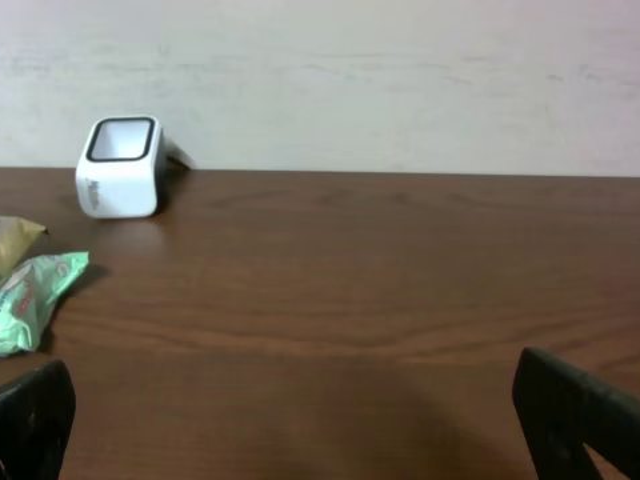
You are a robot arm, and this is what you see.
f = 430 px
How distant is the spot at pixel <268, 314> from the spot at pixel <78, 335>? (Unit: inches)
Roughly 6.0 inches.
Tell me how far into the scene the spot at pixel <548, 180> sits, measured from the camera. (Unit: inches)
I'd estimate 23.4 inches.
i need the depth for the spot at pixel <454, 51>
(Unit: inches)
That's 20.6 inches.
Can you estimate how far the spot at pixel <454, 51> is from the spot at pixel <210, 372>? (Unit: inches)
Straight line: 17.9 inches.
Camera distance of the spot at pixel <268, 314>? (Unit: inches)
I'd say 14.0 inches.
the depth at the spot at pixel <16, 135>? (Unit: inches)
22.9 inches, roughly.
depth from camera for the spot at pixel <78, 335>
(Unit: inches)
It's roughly 12.8 inches from the lens.
